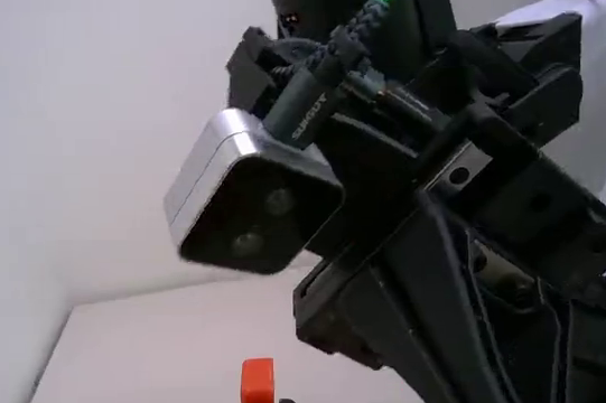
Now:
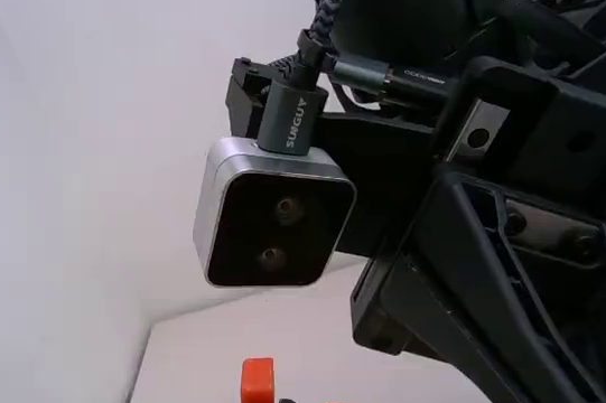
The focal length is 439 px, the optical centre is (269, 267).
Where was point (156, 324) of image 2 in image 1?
[75, 307]
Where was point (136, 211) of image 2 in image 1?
[67, 185]
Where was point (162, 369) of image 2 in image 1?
[78, 354]
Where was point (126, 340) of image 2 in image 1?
[41, 320]
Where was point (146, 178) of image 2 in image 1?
[82, 153]
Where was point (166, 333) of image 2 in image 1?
[86, 317]
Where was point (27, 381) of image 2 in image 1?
out of view
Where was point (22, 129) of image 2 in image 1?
out of view
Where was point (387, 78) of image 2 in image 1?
moved
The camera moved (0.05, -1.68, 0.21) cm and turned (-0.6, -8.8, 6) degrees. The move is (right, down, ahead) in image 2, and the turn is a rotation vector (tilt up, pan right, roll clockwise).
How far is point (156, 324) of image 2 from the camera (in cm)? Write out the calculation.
Same point in image 1: (75, 307)
Lens distortion: small
Without the rotation = (75, 307) rotated by (0.6, 8.8, -6) degrees = (156, 316)
Parallax in y = 316 − 324 = -8 px, too small to triangulate
Depth ≈ 99.8 cm
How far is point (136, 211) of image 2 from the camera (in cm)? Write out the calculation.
Same point in image 1: (67, 185)
Lens distortion: small
Without the rotation = (67, 185) rotated by (0.6, 8.8, -6) degrees = (136, 202)
Parallax in y = 202 − 211 = -9 px, too small to triangulate
Depth ≈ 88.3 cm
